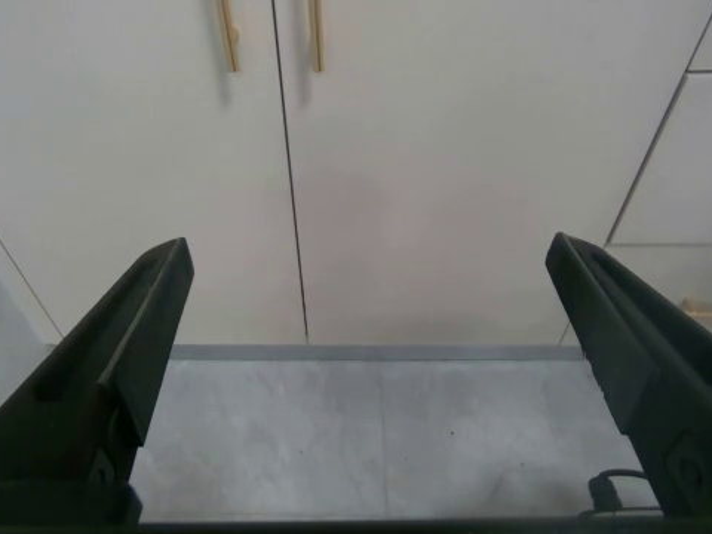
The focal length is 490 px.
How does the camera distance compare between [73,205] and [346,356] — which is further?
[346,356]

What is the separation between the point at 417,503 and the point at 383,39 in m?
0.604

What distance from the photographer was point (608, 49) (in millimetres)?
464

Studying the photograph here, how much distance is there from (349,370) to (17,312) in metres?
0.521

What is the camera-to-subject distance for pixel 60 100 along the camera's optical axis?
478 mm

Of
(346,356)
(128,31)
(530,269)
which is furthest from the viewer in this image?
(346,356)

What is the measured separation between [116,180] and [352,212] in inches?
10.89

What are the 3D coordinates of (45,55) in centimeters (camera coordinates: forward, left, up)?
(44.9, 29.8, 20.3)

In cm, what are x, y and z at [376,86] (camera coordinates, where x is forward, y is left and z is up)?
(48.0, -1.9, 17.9)

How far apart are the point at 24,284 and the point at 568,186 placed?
0.728 meters

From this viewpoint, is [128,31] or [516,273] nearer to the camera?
[128,31]

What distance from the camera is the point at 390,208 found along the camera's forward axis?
0.585 meters

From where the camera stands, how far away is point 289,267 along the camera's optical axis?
644 millimetres

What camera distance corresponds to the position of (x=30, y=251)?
2.021 feet

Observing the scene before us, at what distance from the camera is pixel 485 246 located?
631mm

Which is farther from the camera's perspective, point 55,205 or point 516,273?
point 516,273

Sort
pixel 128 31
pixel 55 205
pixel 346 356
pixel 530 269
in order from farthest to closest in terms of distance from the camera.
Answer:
1. pixel 346 356
2. pixel 530 269
3. pixel 55 205
4. pixel 128 31

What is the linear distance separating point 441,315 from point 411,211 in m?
0.201

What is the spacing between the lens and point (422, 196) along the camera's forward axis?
1.884ft

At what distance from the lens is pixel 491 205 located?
586mm

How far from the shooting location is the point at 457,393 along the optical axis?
815mm

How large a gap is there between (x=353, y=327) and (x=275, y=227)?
0.218m

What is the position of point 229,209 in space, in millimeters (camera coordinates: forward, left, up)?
(577, 153, 69)
